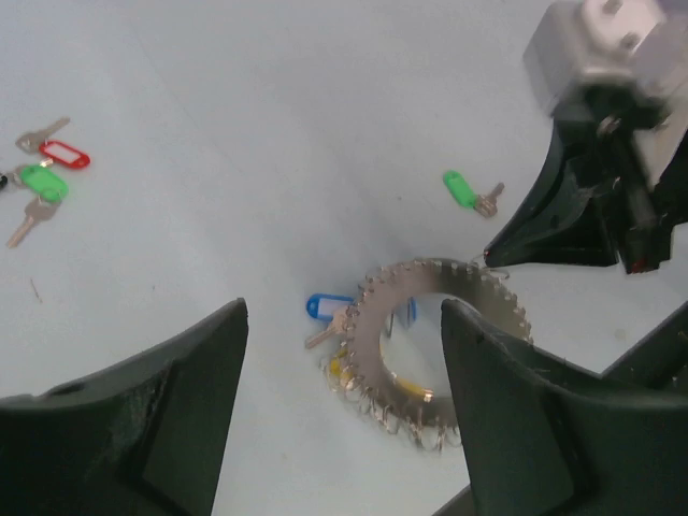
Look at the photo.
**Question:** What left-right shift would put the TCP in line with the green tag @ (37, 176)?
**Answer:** Left 28.0 cm.

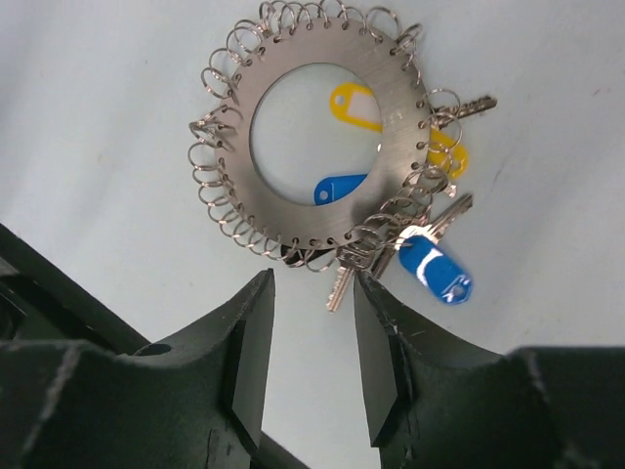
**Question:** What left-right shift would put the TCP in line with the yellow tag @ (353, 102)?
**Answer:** Right 2.3 cm.

